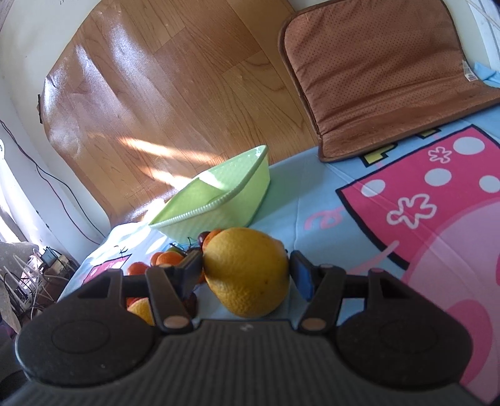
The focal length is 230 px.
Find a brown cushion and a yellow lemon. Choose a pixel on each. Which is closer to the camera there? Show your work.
Brown cushion: pixel (375, 71), depth: about 31.6 cm
Yellow lemon: pixel (245, 264), depth: about 11.6 cm
Depths: 11.6 < 31.6
Answer: yellow lemon
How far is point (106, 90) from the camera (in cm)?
44.5
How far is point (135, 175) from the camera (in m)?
0.587
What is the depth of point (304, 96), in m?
0.385
